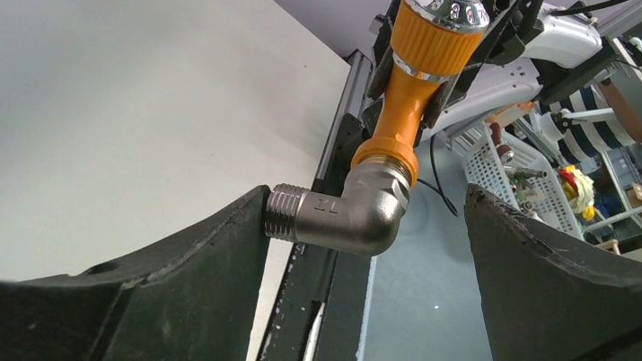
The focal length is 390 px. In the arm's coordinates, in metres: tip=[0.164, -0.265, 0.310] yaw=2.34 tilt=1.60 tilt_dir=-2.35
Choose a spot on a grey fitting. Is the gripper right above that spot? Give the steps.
Grey fitting: at (350, 224)
Going straight down, the gripper lands at: (368, 192)
Offset right in the image: about -0.010 m
Offset up in the image: about -0.018 m
Image right, in the arm's axes = (cos(yaw), sin(yaw)) = (cos(2.34), sin(2.34)) = (-0.696, 0.718)
Image up, in the arm's axes = (-sin(yaw), cos(yaw)) = (-0.718, -0.696)
Move = offset right * image right + offset up * image up = -0.010 * (-0.696, 0.718) + (-0.018) * (-0.718, -0.696) = (0.020, 0.005) m
Goal = tip + move = (0.164, -0.265) + (0.020, 0.005) = (0.184, -0.260) m
Distance to move = sqrt(0.020^2 + 0.005^2) = 0.021 m
Lined up (within 0.02 m)? 0.021 >= 0.02, so no
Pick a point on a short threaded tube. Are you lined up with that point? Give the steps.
Short threaded tube: at (285, 199)
Going straight down, the gripper lands at: (368, 192)
Offset right in the image: about -0.029 m
Offset up in the image: about -0.010 m
Image right, in the arm's axes = (cos(yaw), sin(yaw)) = (cos(2.34), sin(2.34)) = (-0.696, 0.718)
Image up, in the arm's axes = (-sin(yaw), cos(yaw)) = (-0.718, -0.696)
Move = offset right * image right + offset up * image up = -0.029 * (-0.696, 0.718) + (-0.010) * (-0.718, -0.696) = (0.027, -0.014) m
Goal = tip + move = (0.164, -0.265) + (0.027, -0.014) = (0.191, -0.279) m
Distance to move = sqrt(0.027^2 + (-0.014)^2) = 0.030 m
Lined up (within 0.02 m)? 0.030 >= 0.02, so no
